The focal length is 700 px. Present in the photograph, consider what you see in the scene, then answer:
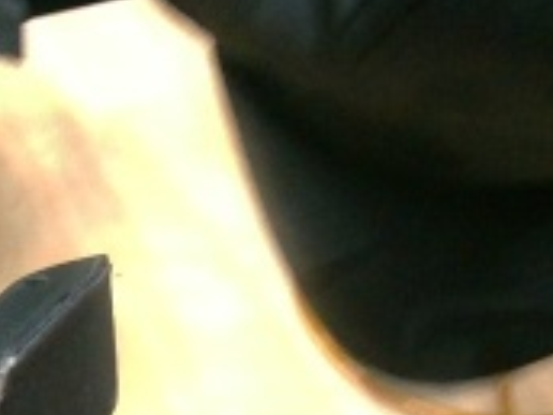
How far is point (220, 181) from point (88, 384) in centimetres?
26.1

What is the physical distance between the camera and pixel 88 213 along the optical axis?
33.2 cm

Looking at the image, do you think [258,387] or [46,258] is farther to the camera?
[46,258]

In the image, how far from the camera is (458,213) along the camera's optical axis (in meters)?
0.209

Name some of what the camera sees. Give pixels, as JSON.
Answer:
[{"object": "black cap", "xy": [538, 59]}]

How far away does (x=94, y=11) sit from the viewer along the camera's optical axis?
50.4cm

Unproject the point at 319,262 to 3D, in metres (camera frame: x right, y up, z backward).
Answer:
(0.014, -0.017, -0.212)

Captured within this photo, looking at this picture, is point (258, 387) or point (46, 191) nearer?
point (258, 387)

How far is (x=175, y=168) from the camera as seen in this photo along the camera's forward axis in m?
0.355

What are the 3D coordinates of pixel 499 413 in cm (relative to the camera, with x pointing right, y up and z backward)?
(7.8, -7.1, -23.3)

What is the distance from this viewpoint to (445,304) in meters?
0.219

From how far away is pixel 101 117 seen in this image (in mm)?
396

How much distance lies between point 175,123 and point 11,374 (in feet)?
1.071

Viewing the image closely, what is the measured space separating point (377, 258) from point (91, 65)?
0.957ft

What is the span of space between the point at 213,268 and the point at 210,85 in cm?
15.3

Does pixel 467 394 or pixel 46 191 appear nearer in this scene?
pixel 467 394

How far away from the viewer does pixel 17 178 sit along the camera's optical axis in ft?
1.169

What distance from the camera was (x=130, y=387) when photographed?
0.254 metres
